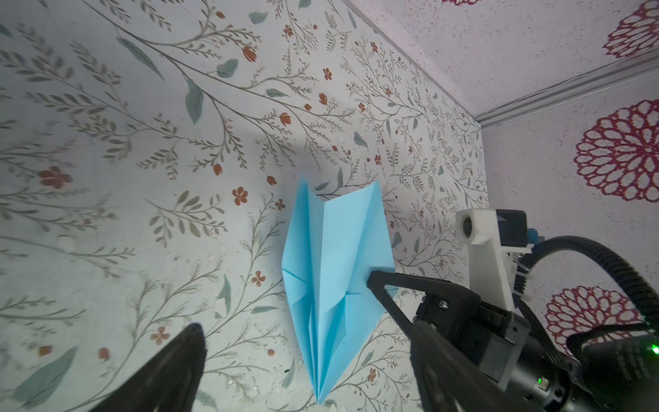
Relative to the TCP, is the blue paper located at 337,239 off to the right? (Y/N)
Y.
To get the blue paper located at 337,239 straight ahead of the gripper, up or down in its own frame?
Move down.
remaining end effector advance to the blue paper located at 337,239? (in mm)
Around 105 millimeters to go.
